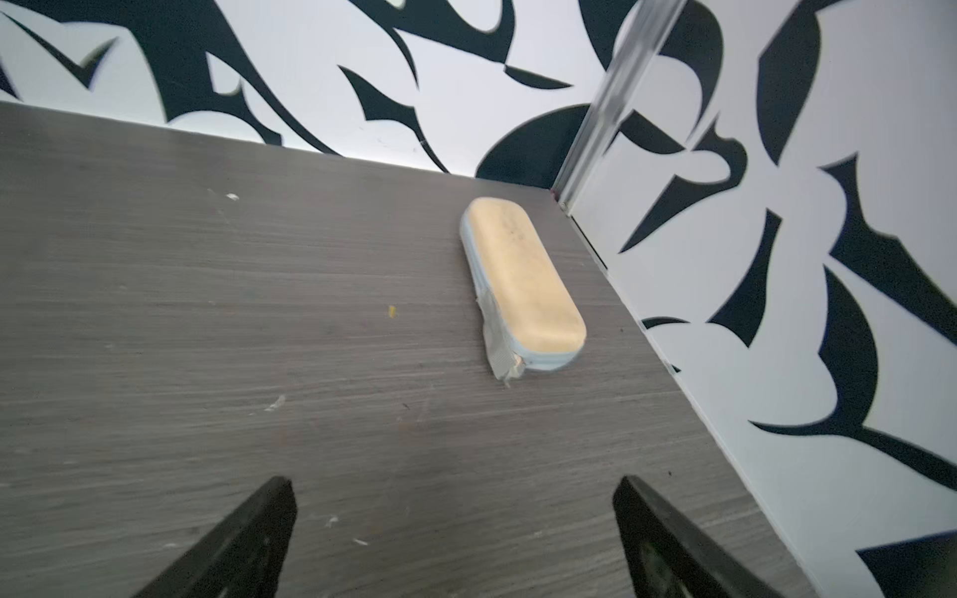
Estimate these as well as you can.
the beige oblong case seen at x=522, y=279 left/right of gripper: right
forward distance from the fingertips along the approach axis to the beige oblong case seen at x=522, y=279: 19.1 cm
